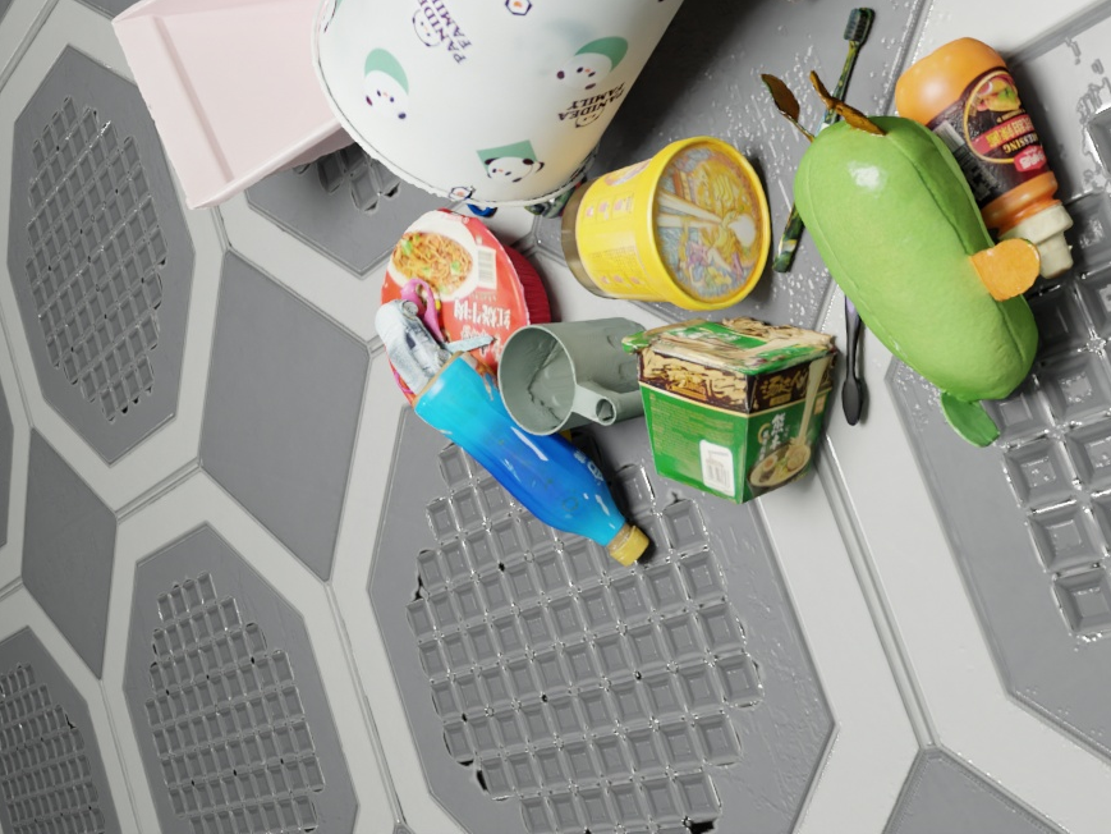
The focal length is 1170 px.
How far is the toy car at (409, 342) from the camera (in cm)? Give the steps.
Endpoints: (381, 306), (435, 379)
Real size: about 7.6 cm
Size in the image = sqrt((435 - 381)^2 + (379 - 306)^2) = 91 px
Depth = focal length * real size / size in the image = 1170 * 7.6 / 91 = 97.7 cm
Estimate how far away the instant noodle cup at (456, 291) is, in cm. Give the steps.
Endpoints: (411, 223), (550, 321)
Real size: about 14.7 cm
Size in the image = sqrt((550 - 411)^2 + (321 - 223)^2) = 170 px
Depth = focal length * real size / size in the image = 1170 * 14.7 / 170 = 101.2 cm
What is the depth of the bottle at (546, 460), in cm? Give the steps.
Endpoints: (435, 378), (643, 557)
Real size: about 21.9 cm
Size in the image = sqrt((643 - 435)^2 + (557 - 378)^2) = 274 px
Depth = focal length * real size / size in the image = 1170 * 21.9 / 274 = 93.5 cm
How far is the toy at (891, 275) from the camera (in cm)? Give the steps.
Endpoints: (761, 74), (1023, 379)
Real size: about 23.5 cm
Size in the image = sqrt((1023 - 761)^2 + (379 - 74)^2) = 402 px
Depth = focal length * real size / size in the image = 1170 * 23.5 / 402 = 68.4 cm
